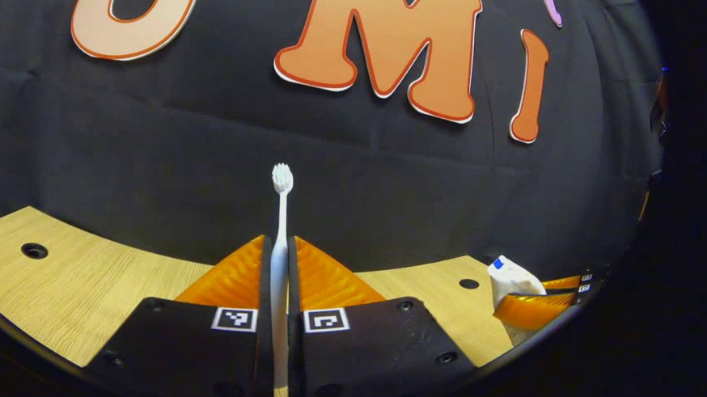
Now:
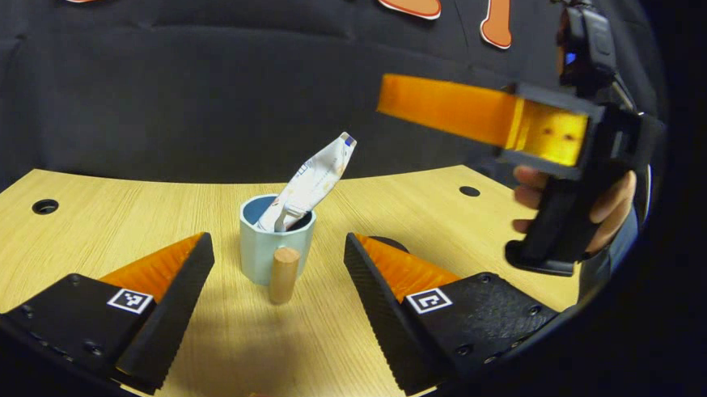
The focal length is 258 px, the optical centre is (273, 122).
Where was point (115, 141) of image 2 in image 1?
[113, 208]
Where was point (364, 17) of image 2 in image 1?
[392, 123]
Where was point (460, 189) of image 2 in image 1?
[460, 282]
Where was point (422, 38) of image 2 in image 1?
[450, 143]
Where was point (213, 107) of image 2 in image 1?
[216, 199]
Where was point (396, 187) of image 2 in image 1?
[393, 285]
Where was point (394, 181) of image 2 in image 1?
[392, 278]
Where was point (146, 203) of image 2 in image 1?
[135, 273]
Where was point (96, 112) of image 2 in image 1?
[98, 176]
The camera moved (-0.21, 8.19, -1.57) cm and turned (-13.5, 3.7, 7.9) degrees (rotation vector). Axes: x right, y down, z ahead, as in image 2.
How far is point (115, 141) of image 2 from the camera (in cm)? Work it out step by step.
Match in image 1: (113, 208)
Lens distortion: too large to triangulate
Estimated depth: about 40.5 cm
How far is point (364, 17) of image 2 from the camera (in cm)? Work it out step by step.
Match in image 1: (392, 123)
Lens distortion: too large to triangulate
Estimated depth: about 37.5 cm
